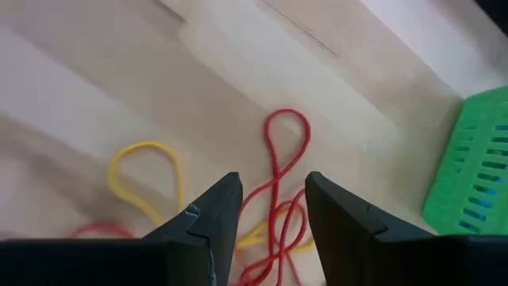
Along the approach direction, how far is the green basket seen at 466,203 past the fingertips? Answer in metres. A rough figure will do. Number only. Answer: 0.03
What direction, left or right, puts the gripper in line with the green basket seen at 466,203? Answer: right
